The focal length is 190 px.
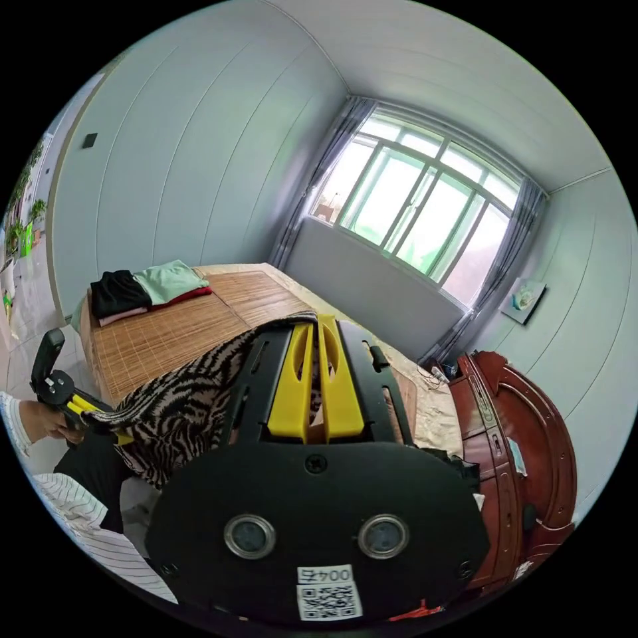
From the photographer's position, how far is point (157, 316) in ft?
2.257

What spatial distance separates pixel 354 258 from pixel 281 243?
1.035 metres

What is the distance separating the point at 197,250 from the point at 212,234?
0.231 metres

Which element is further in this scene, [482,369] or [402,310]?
[402,310]

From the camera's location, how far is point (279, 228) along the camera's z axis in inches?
93.49

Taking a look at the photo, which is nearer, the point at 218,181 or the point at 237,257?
the point at 218,181

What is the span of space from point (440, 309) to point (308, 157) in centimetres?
257.0

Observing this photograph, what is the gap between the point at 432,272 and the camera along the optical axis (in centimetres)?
205.6

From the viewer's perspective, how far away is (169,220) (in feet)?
3.669

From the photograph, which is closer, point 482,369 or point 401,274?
point 482,369

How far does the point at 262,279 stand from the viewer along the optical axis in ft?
4.984

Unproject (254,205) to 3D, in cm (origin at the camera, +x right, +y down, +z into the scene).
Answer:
(-76.0, -136.1, 179.8)

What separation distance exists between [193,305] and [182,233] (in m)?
1.019

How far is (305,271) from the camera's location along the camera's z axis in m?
2.491

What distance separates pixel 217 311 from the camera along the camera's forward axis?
0.951 meters

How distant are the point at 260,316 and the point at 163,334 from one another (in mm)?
581

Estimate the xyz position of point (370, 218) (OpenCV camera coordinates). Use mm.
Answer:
(635, -1394, 2159)

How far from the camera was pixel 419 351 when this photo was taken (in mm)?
2221

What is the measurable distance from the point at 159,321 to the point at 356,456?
39.26 inches

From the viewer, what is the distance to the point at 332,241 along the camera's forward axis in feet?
7.397

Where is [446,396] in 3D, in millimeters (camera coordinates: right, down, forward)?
(1068, 605, 1331)
